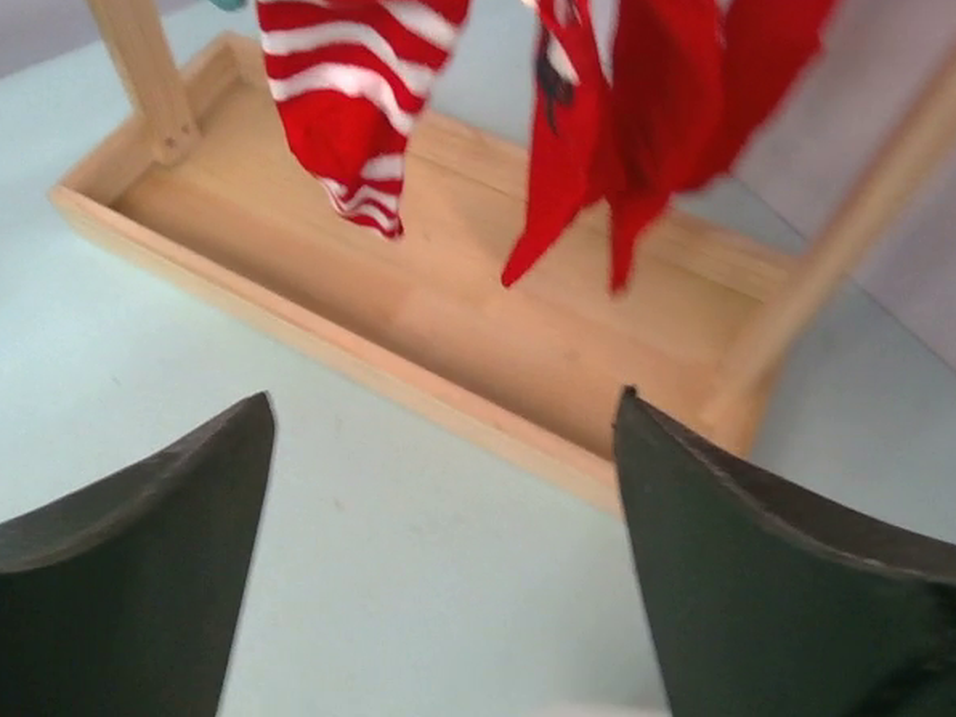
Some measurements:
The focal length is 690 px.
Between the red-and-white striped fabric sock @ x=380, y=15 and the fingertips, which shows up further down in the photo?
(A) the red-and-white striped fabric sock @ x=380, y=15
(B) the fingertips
B
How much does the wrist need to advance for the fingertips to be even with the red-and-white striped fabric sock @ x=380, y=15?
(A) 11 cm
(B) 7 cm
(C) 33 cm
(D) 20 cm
D
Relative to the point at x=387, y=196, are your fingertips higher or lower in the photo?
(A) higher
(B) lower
B
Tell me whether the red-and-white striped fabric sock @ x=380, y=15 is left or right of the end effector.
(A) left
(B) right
A
